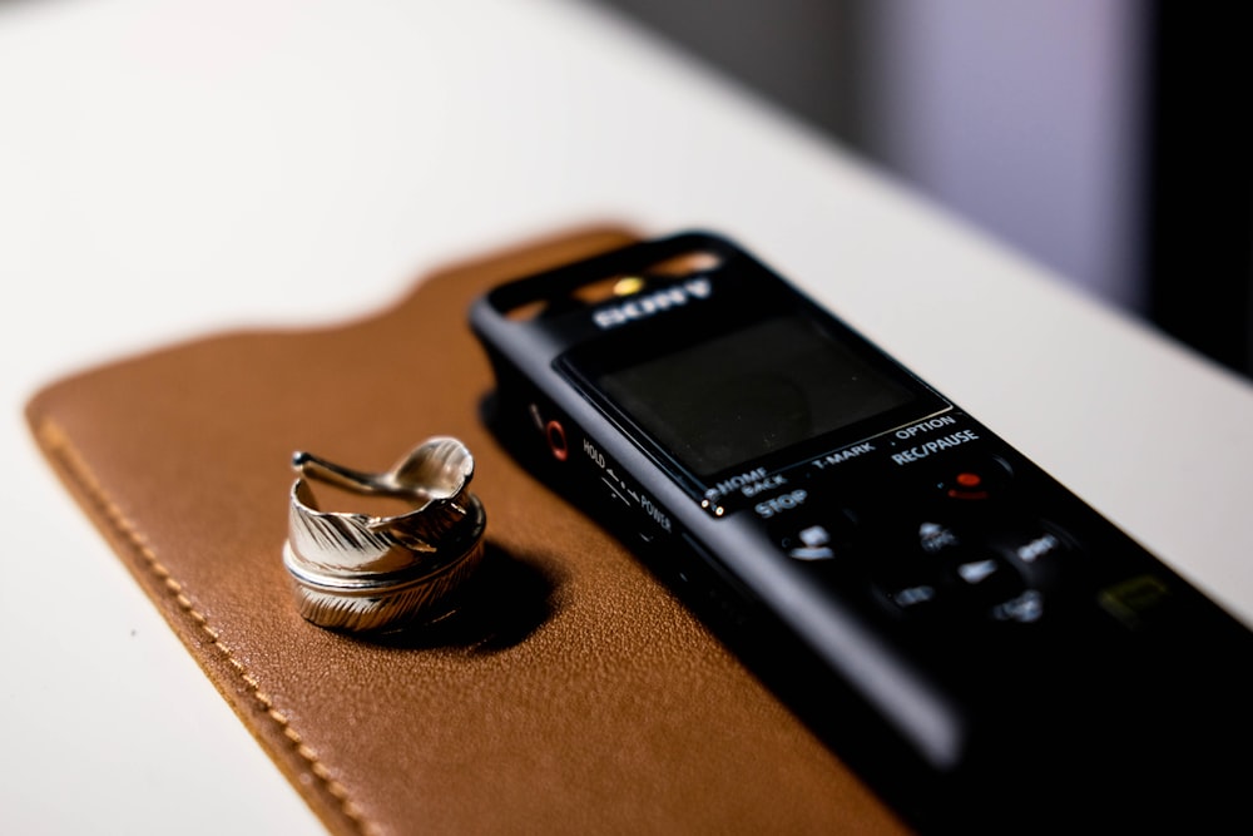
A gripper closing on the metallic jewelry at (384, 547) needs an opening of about 2.0 cm.
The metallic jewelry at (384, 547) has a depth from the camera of 22.3 cm.
